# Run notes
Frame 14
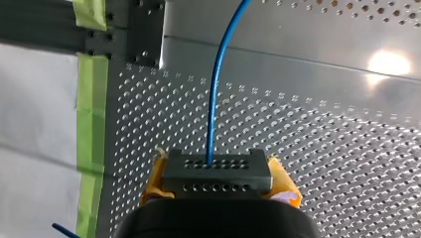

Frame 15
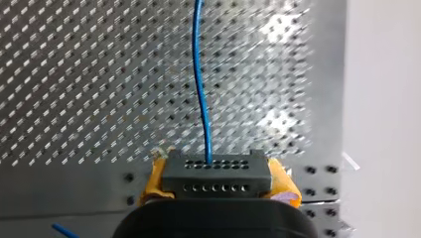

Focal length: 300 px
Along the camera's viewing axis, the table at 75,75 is 36.8 centimeters out.
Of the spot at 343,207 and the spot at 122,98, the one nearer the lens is the spot at 122,98.
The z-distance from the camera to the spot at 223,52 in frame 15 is 38.2 centimeters.
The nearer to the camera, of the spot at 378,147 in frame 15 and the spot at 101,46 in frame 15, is the spot at 101,46 in frame 15.
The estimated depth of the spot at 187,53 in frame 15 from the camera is 38.0 centimeters.
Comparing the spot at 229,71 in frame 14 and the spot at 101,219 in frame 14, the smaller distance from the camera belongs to the spot at 229,71 in frame 14.
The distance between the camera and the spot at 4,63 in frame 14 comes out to 50.3 centimeters.
